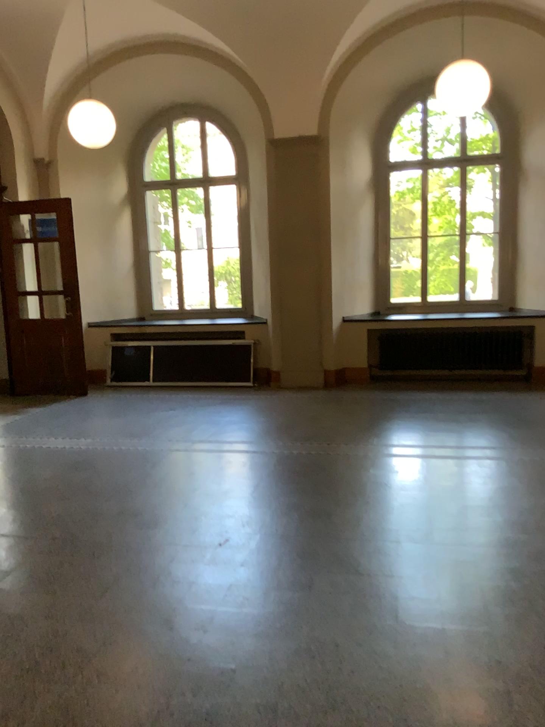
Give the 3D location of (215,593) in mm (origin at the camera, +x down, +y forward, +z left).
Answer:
(1140, 2883, 266)

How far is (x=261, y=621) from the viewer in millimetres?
2627

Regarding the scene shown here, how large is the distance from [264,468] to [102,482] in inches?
48.5

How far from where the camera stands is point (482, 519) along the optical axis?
3623mm

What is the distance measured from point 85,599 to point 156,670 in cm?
71

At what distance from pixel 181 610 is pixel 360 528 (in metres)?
1.25

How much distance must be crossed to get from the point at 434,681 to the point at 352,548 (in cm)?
112

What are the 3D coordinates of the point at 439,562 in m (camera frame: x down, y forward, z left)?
(1.07, 3.11, -0.87)

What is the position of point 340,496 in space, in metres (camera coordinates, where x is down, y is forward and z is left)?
(0.96, 4.07, -0.47)

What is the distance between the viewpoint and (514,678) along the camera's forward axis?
7.25 feet

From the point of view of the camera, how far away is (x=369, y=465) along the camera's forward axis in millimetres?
4680

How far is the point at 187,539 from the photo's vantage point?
3500mm

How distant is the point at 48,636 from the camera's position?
2580mm

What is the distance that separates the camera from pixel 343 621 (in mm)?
2600

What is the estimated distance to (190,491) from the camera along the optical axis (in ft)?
14.1

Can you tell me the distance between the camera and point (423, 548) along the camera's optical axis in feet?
10.7
